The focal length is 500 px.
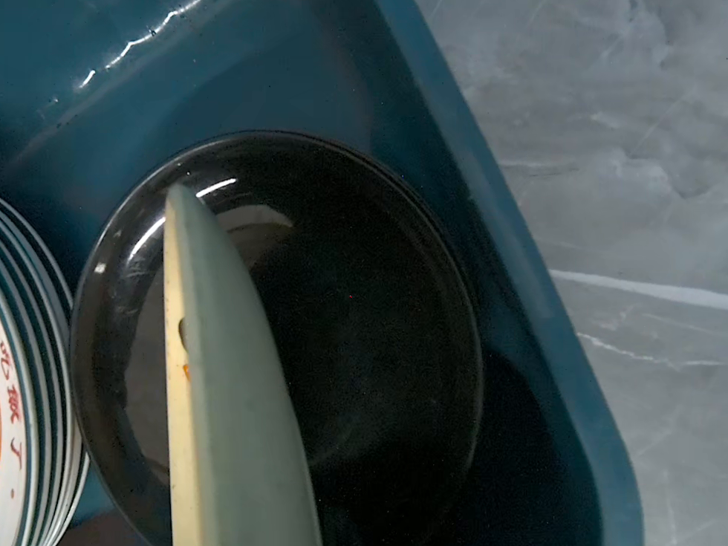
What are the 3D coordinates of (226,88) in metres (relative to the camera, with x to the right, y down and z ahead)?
(-0.057, -0.071, 0.196)

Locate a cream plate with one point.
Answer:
(241, 436)

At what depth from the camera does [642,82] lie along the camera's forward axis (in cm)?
17.5

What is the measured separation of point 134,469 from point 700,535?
18.7cm

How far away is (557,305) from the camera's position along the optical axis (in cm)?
11.3

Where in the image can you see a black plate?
(371, 321)

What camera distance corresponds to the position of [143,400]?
0.169 meters

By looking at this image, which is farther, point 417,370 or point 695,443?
point 695,443

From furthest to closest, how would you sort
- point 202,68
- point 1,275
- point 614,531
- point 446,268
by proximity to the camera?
point 202,68 > point 1,275 > point 446,268 > point 614,531

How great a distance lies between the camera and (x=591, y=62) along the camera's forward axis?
177 millimetres

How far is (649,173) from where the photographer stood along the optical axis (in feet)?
0.578

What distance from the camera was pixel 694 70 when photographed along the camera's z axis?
0.565 feet

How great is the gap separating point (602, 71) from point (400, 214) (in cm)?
8.6

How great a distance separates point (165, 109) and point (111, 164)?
36mm

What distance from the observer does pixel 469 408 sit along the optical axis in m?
0.152

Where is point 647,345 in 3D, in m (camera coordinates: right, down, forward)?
(0.091, 0.022, 0.180)

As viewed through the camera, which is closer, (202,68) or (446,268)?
(446,268)

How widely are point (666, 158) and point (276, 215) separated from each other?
0.127m

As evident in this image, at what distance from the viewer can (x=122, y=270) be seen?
6.61 inches
